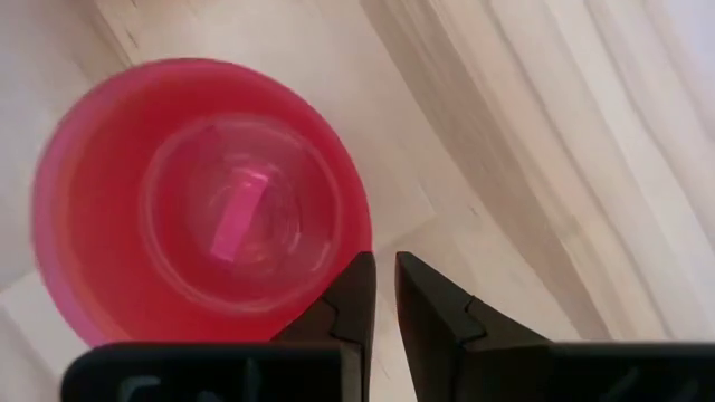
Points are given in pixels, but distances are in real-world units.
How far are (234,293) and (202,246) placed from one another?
0.087ft

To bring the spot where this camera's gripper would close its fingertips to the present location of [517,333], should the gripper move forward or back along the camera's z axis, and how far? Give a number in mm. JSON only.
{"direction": "back", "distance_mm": 47}

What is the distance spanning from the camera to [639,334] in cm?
19.2

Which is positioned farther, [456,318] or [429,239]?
[429,239]

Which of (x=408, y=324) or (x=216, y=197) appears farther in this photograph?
(x=216, y=197)

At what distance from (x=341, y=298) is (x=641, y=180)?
0.184m

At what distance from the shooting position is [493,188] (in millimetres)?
181

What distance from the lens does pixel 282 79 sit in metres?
0.174

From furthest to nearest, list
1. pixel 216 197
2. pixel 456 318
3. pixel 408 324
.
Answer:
pixel 216 197 → pixel 408 324 → pixel 456 318

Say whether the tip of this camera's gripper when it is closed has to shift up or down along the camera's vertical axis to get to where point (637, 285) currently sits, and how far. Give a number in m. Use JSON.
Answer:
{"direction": "down", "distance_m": 0.024}

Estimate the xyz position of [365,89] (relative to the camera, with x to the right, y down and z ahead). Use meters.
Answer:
(0.005, -0.055, 0.174)

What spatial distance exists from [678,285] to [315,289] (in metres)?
0.189

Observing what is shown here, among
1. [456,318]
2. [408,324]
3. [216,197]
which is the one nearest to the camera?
[456,318]

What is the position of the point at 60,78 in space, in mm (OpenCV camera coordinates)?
(-144, -62, 176)

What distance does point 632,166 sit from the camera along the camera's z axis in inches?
7.03

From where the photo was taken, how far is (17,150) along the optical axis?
18.1 cm

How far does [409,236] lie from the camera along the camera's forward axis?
0.605 ft

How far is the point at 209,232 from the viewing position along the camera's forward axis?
0.170 metres

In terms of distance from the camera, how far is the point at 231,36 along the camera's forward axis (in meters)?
0.171

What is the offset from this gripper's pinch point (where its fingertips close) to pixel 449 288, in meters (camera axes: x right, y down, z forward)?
(0.010, 0.000, -0.029)

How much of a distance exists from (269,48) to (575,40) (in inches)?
5.73

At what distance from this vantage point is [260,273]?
17.4 cm

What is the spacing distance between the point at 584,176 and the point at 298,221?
14.3 cm

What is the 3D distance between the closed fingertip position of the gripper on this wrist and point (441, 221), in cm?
8.2

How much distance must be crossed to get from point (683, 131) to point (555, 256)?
3.38 inches

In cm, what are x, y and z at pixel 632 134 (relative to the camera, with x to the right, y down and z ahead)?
(13.6, -3.4, 17.6)
